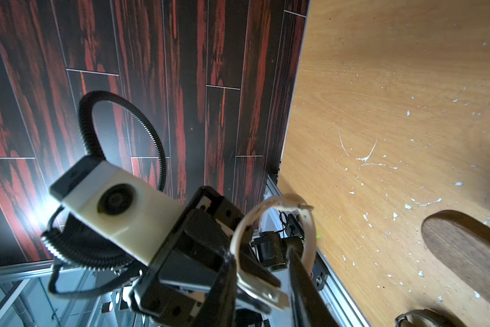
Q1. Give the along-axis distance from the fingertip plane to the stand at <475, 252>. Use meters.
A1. Approximately 0.045 m.

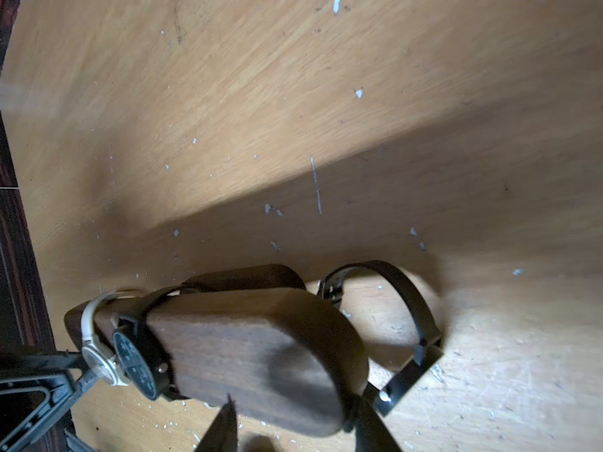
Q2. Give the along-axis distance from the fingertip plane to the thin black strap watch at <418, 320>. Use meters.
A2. Approximately 0.036 m.

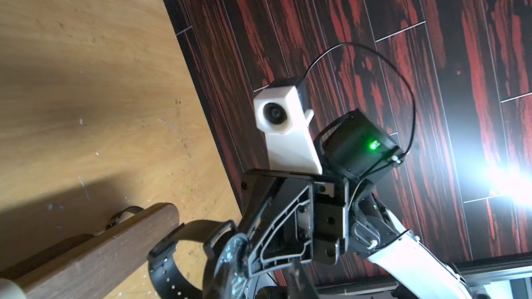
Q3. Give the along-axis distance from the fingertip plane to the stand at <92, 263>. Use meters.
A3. Approximately 0.072 m.

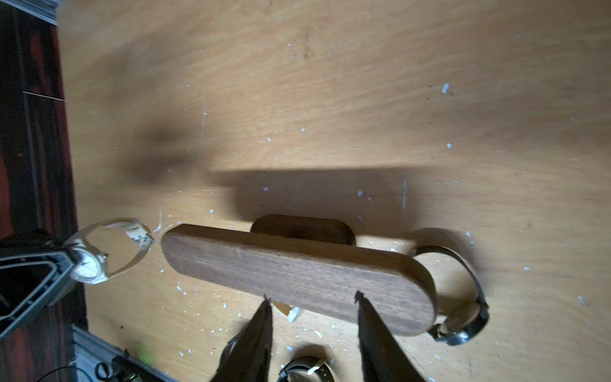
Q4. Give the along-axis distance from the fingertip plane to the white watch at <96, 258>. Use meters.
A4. Approximately 0.090 m.

